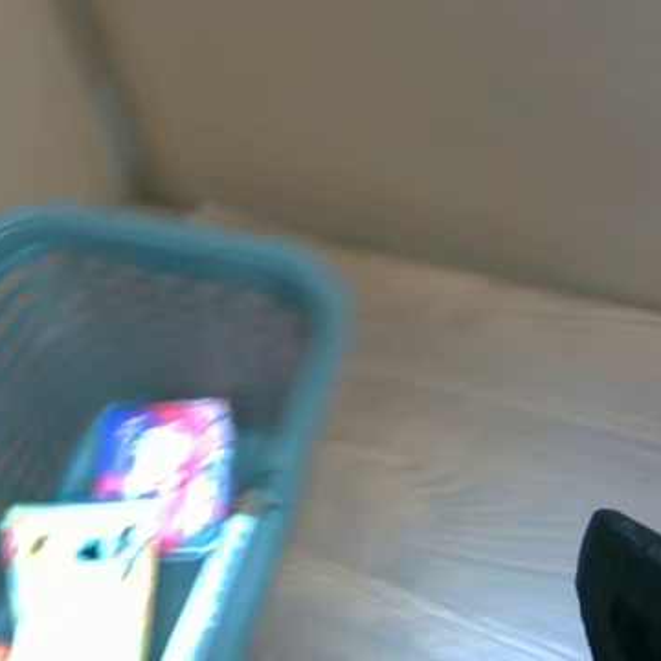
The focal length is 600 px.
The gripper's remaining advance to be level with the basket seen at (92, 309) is 398 mm.
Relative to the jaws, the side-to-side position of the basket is 141 mm to the left.
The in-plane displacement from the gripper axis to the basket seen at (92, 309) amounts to 141 mm to the left and 136 mm down.
